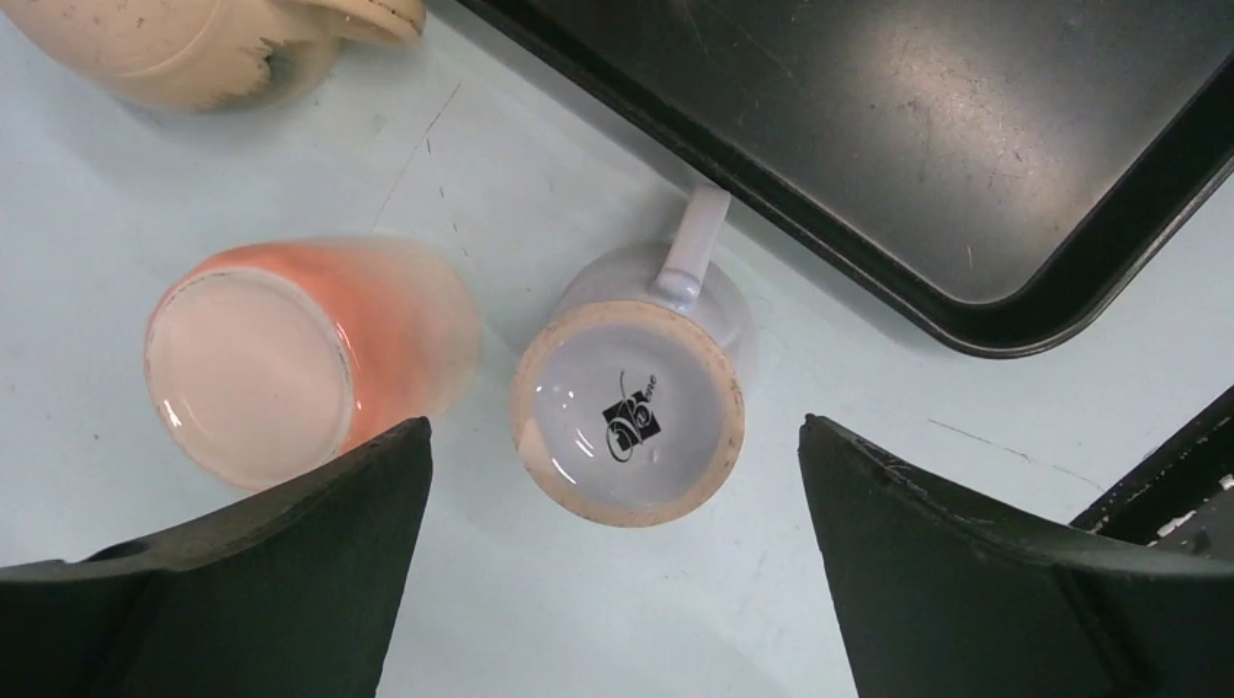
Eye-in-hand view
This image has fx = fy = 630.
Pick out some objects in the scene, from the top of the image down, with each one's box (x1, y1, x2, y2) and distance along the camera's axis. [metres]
1. black baking tray: [460, 0, 1234, 358]; 0.233 m
2. beige ceramic mug: [511, 185, 758, 528]; 0.181 m
3. orange cup: [146, 237, 480, 490]; 0.192 m
4. black metal part: [1071, 388, 1234, 545]; 0.247 m

